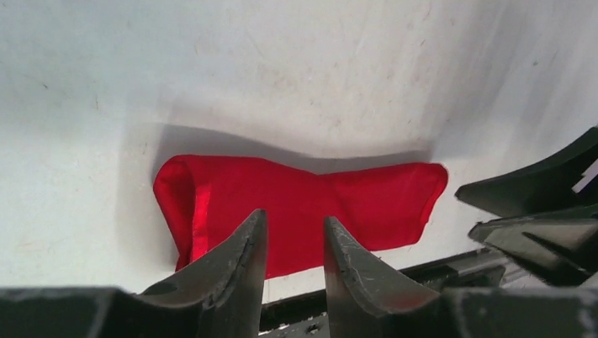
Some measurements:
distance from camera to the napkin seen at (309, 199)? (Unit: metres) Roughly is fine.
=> Around 0.24 metres
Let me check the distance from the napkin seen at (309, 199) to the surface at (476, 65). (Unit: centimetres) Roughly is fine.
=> Around 22 centimetres
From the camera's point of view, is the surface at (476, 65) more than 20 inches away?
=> No
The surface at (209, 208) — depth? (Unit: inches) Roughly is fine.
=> Around 7 inches
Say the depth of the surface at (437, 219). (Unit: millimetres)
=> Around 406 millimetres
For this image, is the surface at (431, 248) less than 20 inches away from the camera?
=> Yes
